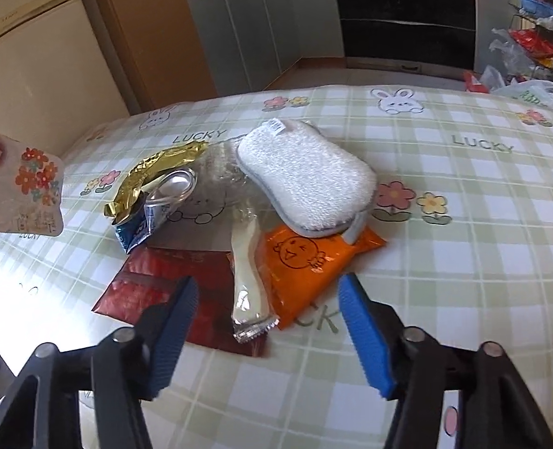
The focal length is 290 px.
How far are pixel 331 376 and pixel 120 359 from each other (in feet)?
0.472

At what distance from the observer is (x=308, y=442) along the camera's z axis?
138mm

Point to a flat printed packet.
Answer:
[8, 180]

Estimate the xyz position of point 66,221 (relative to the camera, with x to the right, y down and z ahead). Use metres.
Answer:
(-0.315, 0.001, 0.347)

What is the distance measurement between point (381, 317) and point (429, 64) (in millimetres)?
1983

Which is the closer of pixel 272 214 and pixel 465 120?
pixel 272 214

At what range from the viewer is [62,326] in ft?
0.732

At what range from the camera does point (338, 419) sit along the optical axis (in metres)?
0.145

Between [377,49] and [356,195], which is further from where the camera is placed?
[377,49]

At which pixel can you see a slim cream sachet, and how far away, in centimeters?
(248, 282), 20.2 centimeters

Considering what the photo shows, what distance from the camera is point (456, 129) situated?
0.309 m

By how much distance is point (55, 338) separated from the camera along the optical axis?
214 millimetres

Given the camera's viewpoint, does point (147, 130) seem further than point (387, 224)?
Yes

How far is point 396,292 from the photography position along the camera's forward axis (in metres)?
0.195

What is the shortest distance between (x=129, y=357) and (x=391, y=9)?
197.7cm

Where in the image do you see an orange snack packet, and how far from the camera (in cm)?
[306,268], 21.3 cm

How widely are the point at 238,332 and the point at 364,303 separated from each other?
4.65 inches

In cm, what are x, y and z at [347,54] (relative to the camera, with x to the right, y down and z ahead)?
(49.9, -116.1, 167.2)

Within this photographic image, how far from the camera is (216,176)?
0.945 feet

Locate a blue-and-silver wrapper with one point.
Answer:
[138,229]

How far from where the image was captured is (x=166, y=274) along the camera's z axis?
0.701 feet
